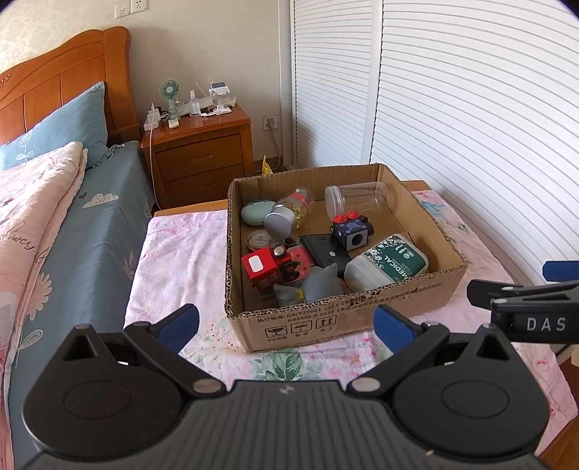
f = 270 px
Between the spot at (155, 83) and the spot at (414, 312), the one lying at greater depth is the spot at (155, 83).
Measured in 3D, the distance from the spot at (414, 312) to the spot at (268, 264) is 17 cm.
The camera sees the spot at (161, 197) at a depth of 113 cm.
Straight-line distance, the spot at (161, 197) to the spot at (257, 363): 108 cm.
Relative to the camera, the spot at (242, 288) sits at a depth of 32 cm.
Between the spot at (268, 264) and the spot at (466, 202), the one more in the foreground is the spot at (268, 264).
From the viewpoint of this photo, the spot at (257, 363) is 26 cm away.
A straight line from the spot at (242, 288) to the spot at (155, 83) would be 130 cm long.
